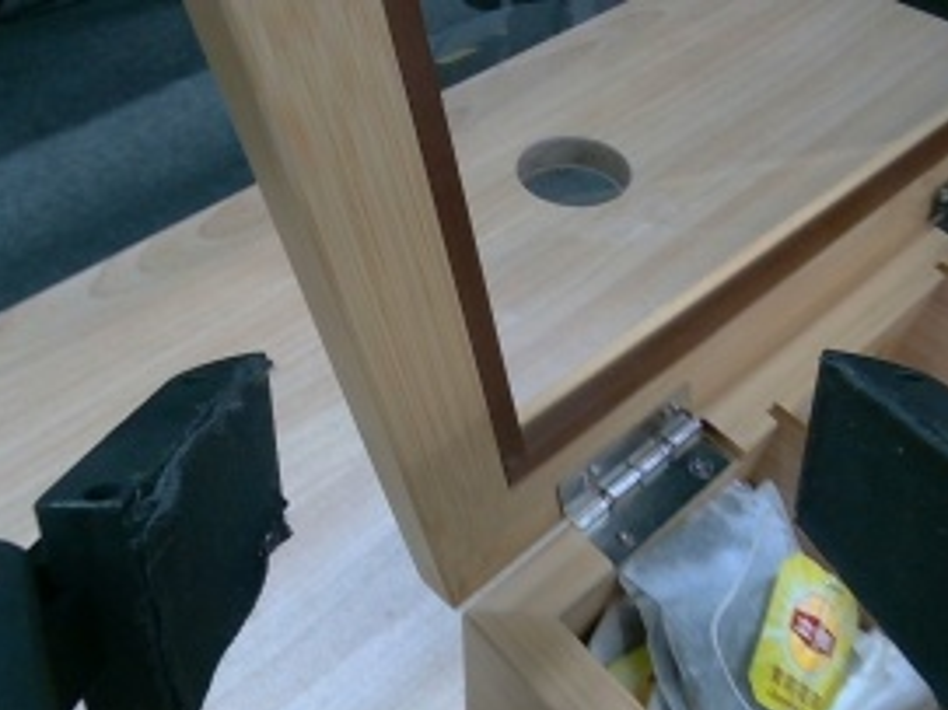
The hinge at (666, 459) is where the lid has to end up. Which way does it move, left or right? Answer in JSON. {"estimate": "right"}
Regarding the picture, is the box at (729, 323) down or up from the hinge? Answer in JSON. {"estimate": "up"}
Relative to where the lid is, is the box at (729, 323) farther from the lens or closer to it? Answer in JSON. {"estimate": "farther"}
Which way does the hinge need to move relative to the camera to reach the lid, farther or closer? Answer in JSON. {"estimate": "closer"}
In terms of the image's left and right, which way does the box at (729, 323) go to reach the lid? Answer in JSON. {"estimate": "left"}
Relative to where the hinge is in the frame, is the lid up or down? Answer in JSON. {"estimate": "up"}
